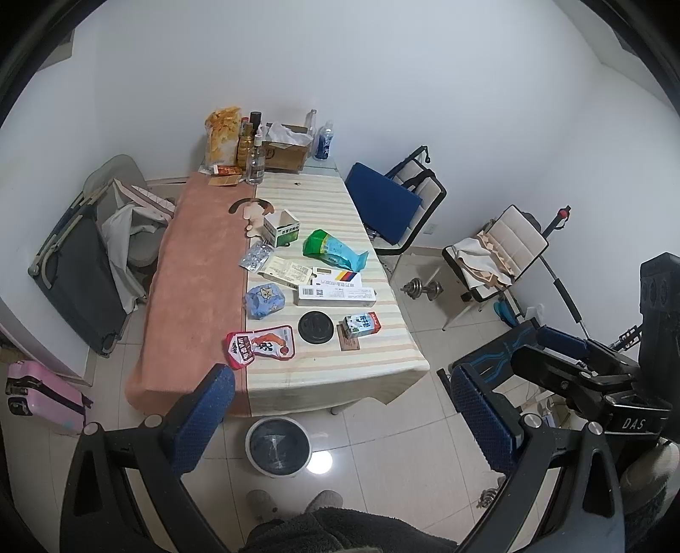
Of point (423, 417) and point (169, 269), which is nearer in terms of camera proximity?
point (169, 269)

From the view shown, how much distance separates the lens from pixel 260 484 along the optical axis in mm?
875

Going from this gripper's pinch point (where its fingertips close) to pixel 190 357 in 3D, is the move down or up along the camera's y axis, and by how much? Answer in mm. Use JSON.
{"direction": "down", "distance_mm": 113}

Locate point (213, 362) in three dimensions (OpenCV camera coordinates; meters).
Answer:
(-0.298, 0.158, 0.514)

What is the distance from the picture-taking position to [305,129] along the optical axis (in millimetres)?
1049

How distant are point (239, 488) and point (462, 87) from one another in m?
2.315

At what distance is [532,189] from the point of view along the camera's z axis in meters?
1.782

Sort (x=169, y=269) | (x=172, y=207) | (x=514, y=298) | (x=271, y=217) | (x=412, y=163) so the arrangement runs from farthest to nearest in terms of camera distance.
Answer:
(x=514, y=298), (x=412, y=163), (x=172, y=207), (x=271, y=217), (x=169, y=269)

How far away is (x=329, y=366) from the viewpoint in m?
0.590

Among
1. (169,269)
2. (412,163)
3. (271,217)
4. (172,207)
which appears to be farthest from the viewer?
(412,163)

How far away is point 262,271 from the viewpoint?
705 mm

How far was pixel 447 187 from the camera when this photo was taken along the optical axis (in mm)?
1698

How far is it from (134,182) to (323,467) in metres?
1.796

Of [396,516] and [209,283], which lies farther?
[396,516]

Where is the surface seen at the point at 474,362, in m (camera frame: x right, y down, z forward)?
(0.830, 0.467, 1.559)

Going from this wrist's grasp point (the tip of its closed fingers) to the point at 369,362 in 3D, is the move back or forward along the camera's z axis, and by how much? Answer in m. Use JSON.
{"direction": "forward", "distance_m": 0.492}

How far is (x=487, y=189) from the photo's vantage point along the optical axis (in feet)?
5.745

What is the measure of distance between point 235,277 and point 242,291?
2.04 inches

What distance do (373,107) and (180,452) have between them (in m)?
1.511

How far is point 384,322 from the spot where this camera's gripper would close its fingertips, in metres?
0.590

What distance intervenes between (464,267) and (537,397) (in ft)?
4.066

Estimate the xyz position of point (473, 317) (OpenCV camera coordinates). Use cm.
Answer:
(103.4, 21.5, 199.9)

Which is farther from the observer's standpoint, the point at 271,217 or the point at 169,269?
the point at 271,217

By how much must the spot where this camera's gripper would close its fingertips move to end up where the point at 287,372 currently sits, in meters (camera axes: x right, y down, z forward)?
(-0.135, 0.145, 0.423)

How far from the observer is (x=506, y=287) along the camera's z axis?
1.578 metres

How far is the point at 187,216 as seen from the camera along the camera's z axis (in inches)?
30.45

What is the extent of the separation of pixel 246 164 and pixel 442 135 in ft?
3.794
